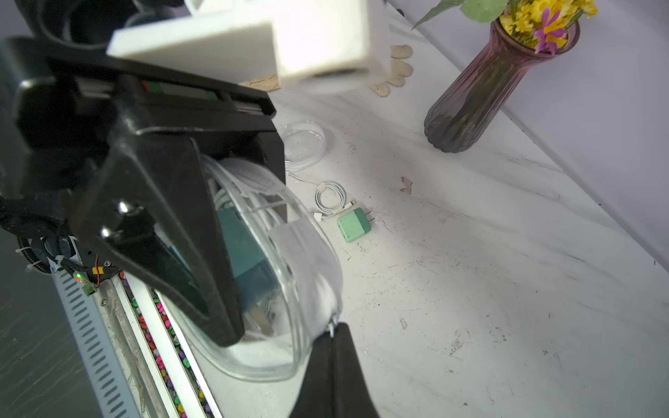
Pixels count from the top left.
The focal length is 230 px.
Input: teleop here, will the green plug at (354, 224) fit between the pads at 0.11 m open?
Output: yes
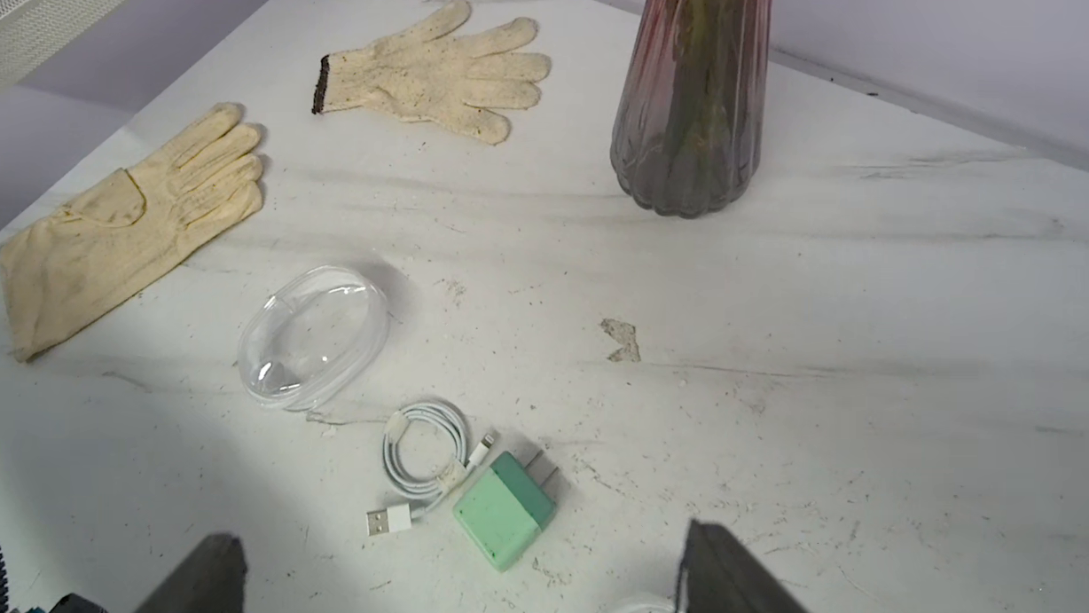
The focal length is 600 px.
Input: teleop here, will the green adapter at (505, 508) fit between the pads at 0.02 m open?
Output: no
